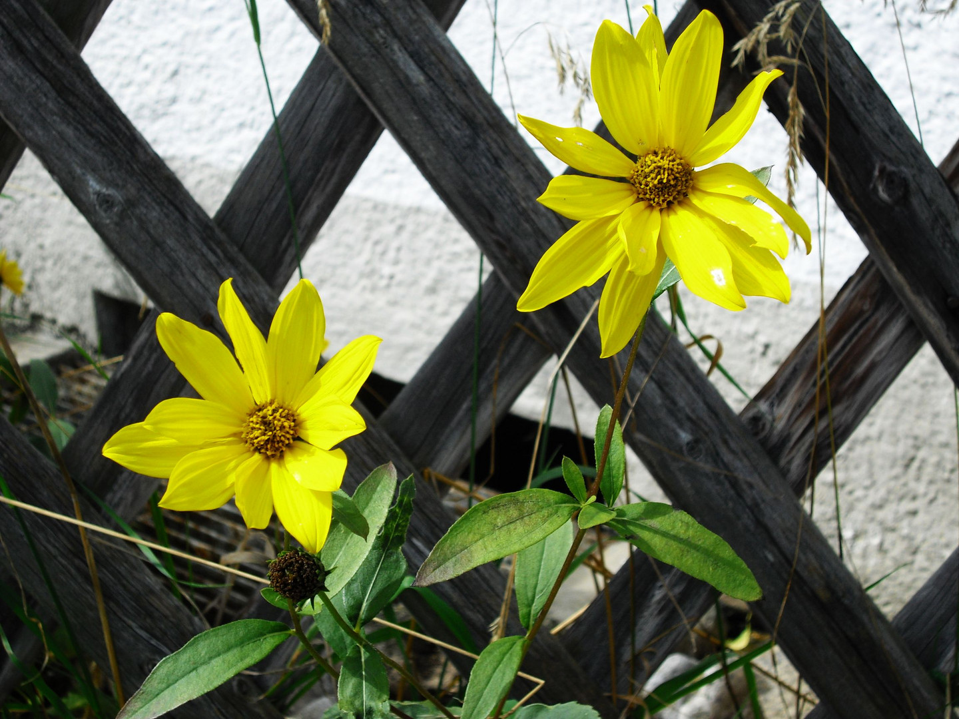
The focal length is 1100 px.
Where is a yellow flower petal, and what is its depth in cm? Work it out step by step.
Location: (690, 84)
Edge pixels: (677, 152), (706, 12)
Span in the image = √((706 - 677)² + (152 - 12)²) = 143 px
True span ≈ 3.3 cm
Distance = focal length · true span / span in the image = 1100 · 3.3 / 143 = 25.4 cm
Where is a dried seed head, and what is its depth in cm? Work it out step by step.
Location: (296, 575)
Edge pixels: (267, 570), (325, 579)
Span in the image = √((325 - 267)² + (579 - 570)²) = 59 px
True span ≈ 1.4 cm
Distance = focal length · true span / span in the image = 1100 · 1.4 / 59 = 26.1 cm
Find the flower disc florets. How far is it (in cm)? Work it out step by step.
Location: (662, 176)
Edge pixels: (629, 180), (692, 174)
Span in the image = √((692 - 629)² + (180 - 174)²) = 63 px
True span ≈ 1.5 cm
Distance = focal length · true span / span in the image = 1100 · 1.5 / 63 = 26.2 cm
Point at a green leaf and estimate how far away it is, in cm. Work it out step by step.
Location: (496, 531)
Edge pixels: (417, 573), (571, 496)
Span in the image = √((571 - 417)² + (573 - 496)²) = 172 px
True span ≈ 4.2 cm
Distance = focal length · true span / span in the image = 1100 · 4.2 / 172 = 26.9 cm
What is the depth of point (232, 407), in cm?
27.8
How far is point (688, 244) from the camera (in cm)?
24.7
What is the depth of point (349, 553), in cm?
29.9
